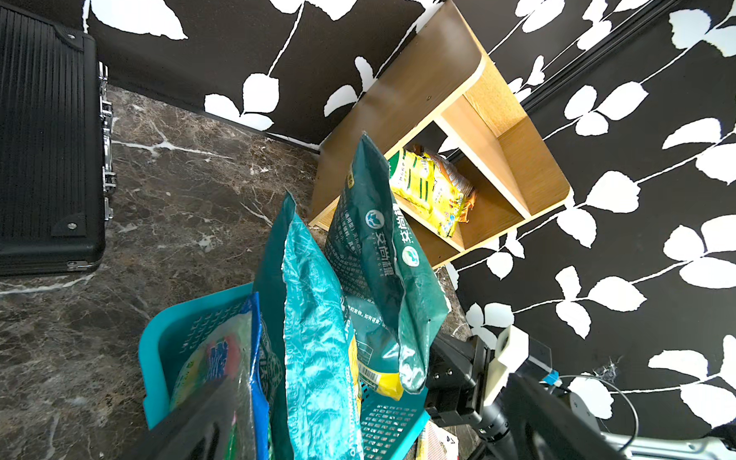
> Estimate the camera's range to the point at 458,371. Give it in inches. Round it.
13
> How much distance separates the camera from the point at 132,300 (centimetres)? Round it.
33
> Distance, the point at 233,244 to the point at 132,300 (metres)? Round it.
0.14
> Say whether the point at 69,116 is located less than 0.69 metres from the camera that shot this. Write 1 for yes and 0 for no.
1
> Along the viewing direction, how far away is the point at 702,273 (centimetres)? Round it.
60
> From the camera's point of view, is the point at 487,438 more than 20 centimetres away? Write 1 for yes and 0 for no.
0
